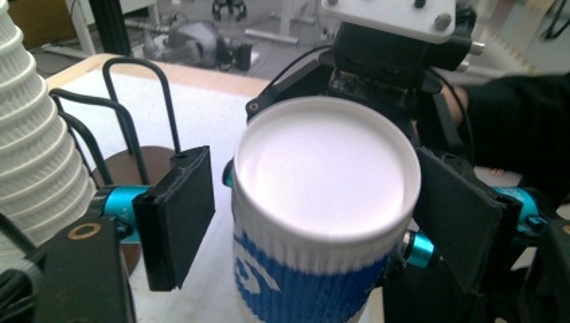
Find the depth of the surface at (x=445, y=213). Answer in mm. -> 81
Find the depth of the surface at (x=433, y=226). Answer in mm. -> 86
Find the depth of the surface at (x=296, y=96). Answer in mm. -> 175
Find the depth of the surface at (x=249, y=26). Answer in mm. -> 2870
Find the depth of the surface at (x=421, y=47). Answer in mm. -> 125
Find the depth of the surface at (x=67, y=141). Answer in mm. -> 190
